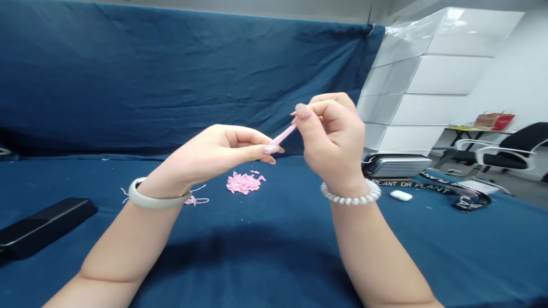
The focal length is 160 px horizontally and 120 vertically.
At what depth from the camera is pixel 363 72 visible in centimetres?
68.5

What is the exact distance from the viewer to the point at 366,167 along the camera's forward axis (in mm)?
634

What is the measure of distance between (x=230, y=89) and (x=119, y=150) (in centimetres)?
63.2

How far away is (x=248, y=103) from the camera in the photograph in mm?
645

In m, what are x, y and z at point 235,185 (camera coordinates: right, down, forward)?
(-0.119, 0.129, 0.479)

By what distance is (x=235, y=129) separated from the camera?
6.46 inches

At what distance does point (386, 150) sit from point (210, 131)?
0.726m

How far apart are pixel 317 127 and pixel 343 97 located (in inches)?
2.08

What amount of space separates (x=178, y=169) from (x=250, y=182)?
0.391 meters

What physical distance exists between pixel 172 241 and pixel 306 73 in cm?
78.4

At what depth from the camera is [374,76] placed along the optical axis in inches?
26.29

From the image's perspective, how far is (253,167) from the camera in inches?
26.13

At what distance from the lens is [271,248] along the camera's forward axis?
282 mm

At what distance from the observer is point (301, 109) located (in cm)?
15.3

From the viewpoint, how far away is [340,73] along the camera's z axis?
670mm

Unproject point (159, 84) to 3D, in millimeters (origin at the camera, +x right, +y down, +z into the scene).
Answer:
(-402, -322, 519)

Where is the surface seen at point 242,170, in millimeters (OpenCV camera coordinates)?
(-125, 87, 613)
